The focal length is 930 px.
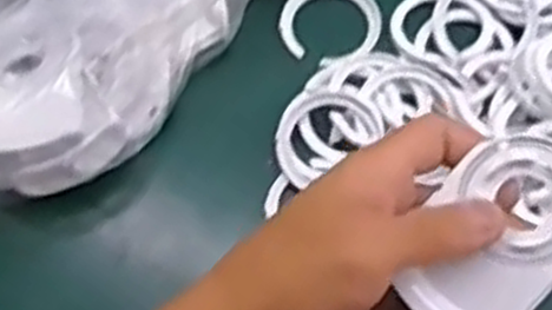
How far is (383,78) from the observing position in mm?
460

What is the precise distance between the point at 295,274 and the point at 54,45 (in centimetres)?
16.0

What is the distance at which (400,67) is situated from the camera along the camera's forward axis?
463 mm

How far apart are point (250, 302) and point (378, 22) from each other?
7.81 inches

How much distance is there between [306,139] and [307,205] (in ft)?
0.35

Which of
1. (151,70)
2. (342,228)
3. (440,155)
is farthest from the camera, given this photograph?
(151,70)

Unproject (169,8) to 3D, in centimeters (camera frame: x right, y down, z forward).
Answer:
(-5.0, -6.8, 43.5)

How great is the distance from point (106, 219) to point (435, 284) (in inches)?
6.88

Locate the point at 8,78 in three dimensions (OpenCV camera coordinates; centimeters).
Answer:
(-12.0, -3.4, 41.5)

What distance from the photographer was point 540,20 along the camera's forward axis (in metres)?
0.47

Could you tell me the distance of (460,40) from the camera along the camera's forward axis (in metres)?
0.48

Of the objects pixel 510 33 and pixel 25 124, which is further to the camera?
pixel 510 33

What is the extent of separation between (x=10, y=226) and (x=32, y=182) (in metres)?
0.04

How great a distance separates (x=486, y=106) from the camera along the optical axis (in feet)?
1.49

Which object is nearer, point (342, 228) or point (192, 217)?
point (342, 228)

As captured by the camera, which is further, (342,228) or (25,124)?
(25,124)

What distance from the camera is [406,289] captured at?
0.37 meters

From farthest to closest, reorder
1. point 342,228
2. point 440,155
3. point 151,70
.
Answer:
point 151,70 > point 440,155 > point 342,228

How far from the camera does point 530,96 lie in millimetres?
446

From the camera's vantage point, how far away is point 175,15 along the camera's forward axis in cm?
43.7

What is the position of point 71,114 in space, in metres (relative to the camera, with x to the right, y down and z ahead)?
(-0.093, -0.018, 0.420)

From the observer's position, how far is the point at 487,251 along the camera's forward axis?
1.205ft

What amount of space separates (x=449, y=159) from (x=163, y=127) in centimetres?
15.9
